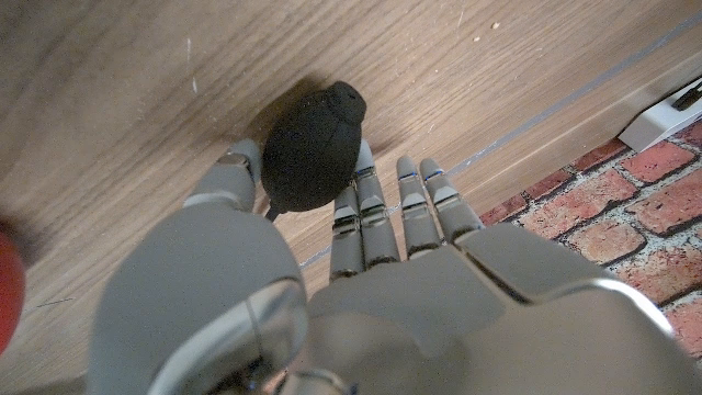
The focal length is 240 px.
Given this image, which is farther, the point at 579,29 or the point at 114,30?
the point at 579,29

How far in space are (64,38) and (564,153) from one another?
1.922 ft

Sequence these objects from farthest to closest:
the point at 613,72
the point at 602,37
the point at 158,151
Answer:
the point at 613,72 > the point at 602,37 > the point at 158,151

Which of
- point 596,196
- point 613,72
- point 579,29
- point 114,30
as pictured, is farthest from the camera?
point 596,196

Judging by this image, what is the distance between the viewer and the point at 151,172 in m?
0.144

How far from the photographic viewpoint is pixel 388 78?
16.0 centimetres

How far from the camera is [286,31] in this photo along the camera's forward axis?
11.7 cm

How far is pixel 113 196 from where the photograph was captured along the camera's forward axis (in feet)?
0.478

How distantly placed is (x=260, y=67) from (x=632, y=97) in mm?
520

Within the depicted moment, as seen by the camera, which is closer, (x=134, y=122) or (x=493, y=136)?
(x=134, y=122)

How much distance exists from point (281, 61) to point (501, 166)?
346mm

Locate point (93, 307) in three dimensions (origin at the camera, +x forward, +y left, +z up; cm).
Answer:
(22.1, 22.8, -8.6)

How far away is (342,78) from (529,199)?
509 mm

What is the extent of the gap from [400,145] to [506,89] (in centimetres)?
10.5

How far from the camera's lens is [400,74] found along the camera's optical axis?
0.162 metres

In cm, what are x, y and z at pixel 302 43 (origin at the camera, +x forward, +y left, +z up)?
(12.3, 2.2, 7.5)

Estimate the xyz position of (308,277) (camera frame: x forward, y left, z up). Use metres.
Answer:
(0.383, 0.058, -0.105)

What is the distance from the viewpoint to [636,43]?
251 millimetres

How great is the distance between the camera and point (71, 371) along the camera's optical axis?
300mm

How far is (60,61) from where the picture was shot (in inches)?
3.70

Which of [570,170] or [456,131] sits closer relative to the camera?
[456,131]

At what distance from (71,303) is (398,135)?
0.304m

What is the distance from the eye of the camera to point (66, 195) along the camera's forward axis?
0.134m
